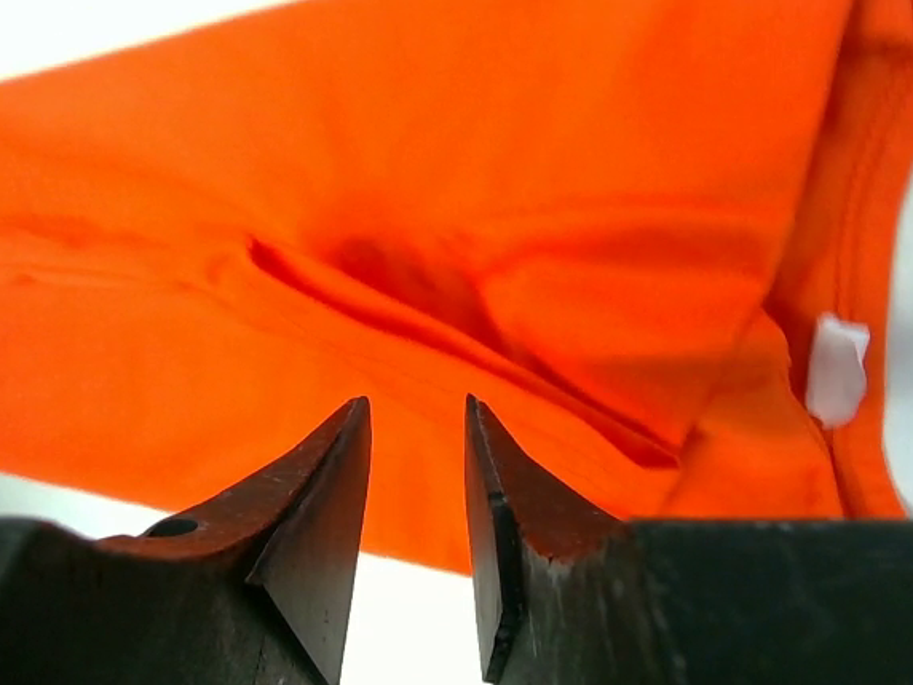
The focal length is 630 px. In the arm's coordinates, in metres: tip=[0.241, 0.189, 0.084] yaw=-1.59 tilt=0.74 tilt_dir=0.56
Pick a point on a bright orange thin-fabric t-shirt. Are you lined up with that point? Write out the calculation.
Bright orange thin-fabric t-shirt: pixel (511, 182)
Spot straight below the gripper: (514, 345)
Gap right in the image ≈ -0.003 m
Gap up in the image ≈ 0.052 m
Image right, in the arm's axes = (cos(yaw), sin(yaw)) = (cos(-1.59), sin(-1.59)) = (-0.019, -1.000)
Image up, in the arm's axes = (-sin(yaw), cos(yaw)) = (1.000, -0.019)
Move = gap right * image right + gap up * image up = -0.003 * (-0.019, -1.000) + 0.052 * (1.000, -0.019) = (0.052, 0.002) m
New position = tip + move = (0.241, 0.189) + (0.052, 0.002) = (0.293, 0.191) m
Length of the move = sqrt(0.052^2 + 0.002^2) = 0.052 m
Lined up (within 0.02 m)? 0.052 >= 0.02, so no
